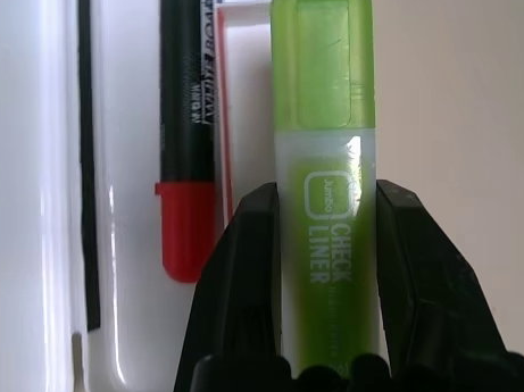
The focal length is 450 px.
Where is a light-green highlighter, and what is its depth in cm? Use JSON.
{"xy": [325, 134], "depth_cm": 10.7}
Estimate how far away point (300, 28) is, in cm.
10.5
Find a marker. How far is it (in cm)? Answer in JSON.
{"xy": [188, 111], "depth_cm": 14.6}
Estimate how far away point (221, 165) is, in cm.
15.4
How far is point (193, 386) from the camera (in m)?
0.063
